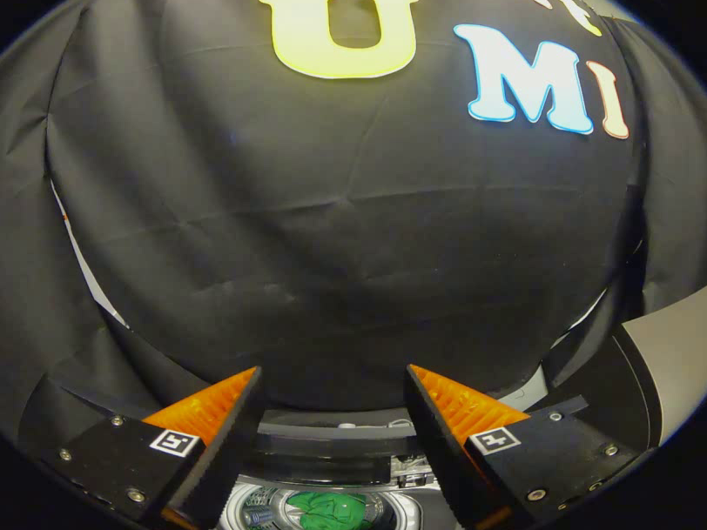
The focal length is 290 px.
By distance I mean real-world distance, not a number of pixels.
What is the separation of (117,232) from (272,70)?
1.520 feet

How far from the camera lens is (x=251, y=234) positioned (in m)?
0.55

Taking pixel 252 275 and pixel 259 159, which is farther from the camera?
pixel 252 275

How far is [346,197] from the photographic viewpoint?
1.819 feet

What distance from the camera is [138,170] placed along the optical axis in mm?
383

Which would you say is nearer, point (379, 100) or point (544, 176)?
point (379, 100)

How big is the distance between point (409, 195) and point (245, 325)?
1.674ft

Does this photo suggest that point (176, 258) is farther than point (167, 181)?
Yes

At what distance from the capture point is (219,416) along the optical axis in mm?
95

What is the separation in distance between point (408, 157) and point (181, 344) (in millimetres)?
731

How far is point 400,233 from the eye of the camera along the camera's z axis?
610mm

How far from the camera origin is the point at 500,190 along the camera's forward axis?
571 millimetres

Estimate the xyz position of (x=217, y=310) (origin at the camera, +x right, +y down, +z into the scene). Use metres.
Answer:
(-0.316, 0.123, 0.605)

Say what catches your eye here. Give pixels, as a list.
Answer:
- washing machine (333, 447)
- grey panel (686, 343)
- green clothes (326, 516)

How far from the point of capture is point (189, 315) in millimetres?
577

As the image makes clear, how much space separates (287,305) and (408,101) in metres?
0.58

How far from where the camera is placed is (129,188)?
1.281 feet

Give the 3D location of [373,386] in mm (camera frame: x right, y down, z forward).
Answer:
(67, 451, 843)
